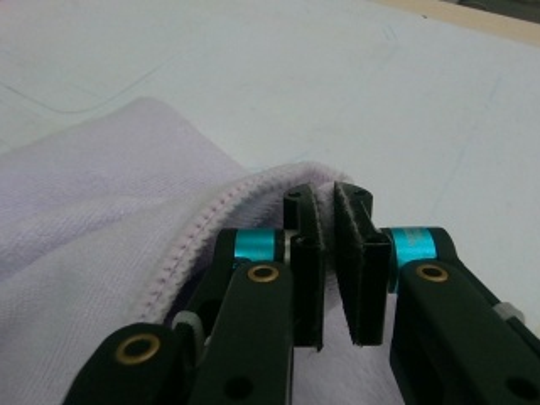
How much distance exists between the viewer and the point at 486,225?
166 mm

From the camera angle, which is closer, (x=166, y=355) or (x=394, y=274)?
(x=166, y=355)

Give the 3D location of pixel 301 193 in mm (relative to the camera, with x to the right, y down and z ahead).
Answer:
(9, -3, 103)

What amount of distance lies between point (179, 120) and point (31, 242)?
0.115 m

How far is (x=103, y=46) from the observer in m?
0.286

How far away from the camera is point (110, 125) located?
0.211 meters

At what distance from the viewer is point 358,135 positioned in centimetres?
20.7

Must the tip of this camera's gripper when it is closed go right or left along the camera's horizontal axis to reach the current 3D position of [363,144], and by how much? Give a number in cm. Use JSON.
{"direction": "right", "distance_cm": 3.8}

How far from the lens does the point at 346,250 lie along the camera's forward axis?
8.9 cm

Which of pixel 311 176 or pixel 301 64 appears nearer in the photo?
pixel 311 176

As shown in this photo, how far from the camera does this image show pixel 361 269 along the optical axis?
78mm

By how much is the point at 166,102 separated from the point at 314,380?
0.186m

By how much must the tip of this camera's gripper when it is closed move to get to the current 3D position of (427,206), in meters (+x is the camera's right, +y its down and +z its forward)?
(0.063, -0.004, 0.063)

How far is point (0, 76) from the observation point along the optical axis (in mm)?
270

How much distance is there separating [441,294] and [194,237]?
0.057 m

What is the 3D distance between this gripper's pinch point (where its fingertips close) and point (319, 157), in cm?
9.3

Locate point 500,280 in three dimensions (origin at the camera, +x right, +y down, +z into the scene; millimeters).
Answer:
(97, 33, 150)

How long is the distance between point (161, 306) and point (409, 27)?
0.277 meters

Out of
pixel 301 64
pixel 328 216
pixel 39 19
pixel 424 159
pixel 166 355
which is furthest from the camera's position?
pixel 39 19

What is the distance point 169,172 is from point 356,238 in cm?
13.1

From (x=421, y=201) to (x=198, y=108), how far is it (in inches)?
5.63

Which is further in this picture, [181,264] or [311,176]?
[311,176]

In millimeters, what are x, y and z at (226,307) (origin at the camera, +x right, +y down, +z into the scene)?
(-7, 17, 60)

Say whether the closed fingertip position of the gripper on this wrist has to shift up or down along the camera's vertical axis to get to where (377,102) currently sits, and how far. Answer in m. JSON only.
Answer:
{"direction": "up", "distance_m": 0.068}

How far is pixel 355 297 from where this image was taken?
82 mm

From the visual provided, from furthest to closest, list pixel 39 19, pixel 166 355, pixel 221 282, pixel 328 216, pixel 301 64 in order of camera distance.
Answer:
pixel 39 19 → pixel 301 64 → pixel 328 216 → pixel 221 282 → pixel 166 355

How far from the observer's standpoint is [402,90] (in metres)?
0.228
